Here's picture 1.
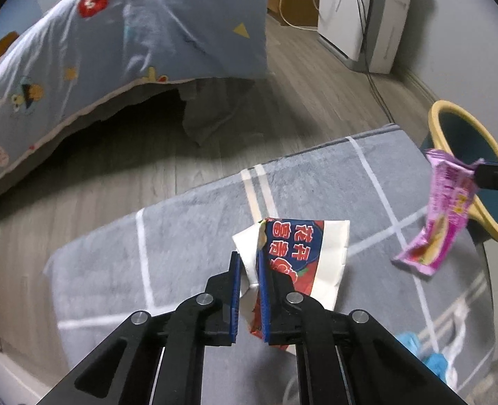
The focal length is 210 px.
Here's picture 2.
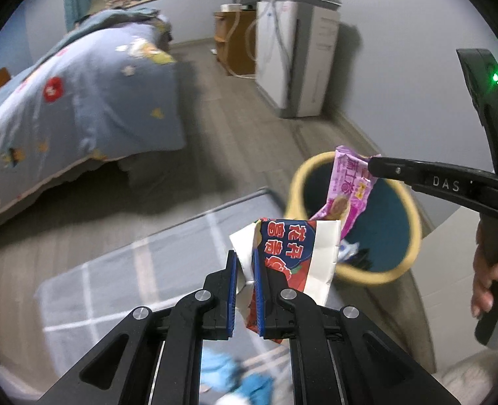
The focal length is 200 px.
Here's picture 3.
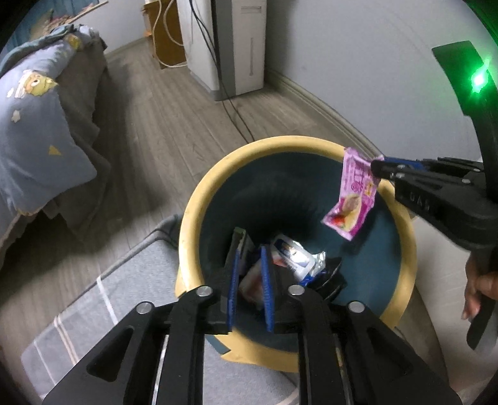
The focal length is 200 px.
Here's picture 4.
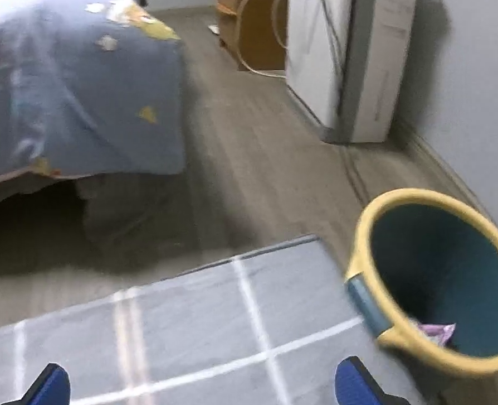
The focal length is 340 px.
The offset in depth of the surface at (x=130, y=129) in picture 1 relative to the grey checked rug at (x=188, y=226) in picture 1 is 41.3 cm.
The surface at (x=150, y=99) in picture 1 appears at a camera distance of 67.0 cm.
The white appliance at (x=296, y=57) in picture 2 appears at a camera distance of 64.9 cm.
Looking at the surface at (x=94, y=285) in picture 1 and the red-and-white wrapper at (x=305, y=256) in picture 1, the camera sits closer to the red-and-white wrapper at (x=305, y=256) in picture 1.
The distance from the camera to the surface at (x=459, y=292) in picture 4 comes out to 45.7 cm.
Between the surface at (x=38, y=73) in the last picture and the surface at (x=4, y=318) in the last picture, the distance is 47.2 cm.
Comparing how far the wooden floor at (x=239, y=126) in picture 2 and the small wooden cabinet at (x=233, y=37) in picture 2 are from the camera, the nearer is the wooden floor.
